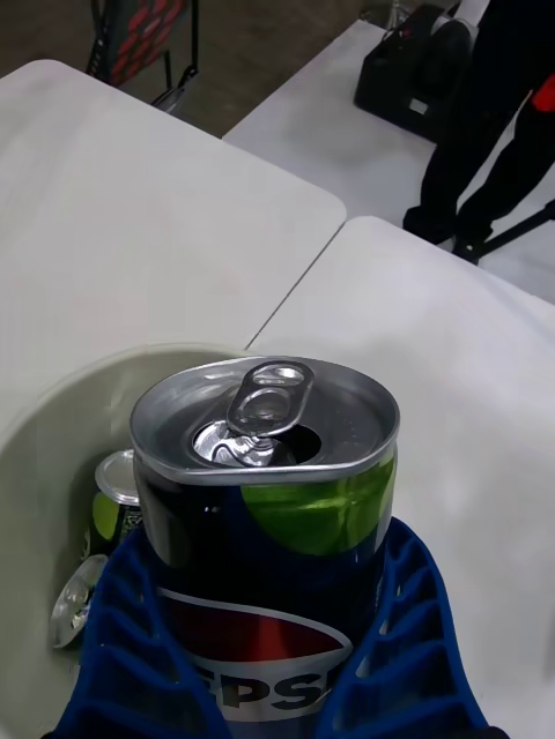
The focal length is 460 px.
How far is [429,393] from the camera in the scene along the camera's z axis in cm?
51.9

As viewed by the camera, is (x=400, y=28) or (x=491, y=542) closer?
(x=491, y=542)

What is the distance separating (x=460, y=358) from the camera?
54.3cm

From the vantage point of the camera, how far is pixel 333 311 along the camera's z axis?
56.0 centimetres

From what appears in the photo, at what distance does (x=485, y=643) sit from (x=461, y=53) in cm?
207.8

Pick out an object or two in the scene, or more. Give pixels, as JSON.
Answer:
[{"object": "can", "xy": [265, 508]}]

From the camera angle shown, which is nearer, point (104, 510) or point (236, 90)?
point (104, 510)

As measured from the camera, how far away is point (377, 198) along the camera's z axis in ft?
5.802

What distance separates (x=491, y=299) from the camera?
1.934ft

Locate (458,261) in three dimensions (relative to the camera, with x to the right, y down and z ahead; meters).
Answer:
(0.248, -0.150, 0.616)

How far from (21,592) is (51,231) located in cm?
47.8

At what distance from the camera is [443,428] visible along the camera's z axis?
49.9cm

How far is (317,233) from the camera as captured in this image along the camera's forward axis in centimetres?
61.8

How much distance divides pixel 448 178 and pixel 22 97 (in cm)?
120.2

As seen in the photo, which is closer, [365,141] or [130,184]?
[130,184]

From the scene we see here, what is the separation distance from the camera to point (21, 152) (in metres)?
0.644

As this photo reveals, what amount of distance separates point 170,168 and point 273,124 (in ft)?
4.954

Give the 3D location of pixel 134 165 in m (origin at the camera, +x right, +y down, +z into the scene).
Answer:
(-0.204, -0.297, 0.651)
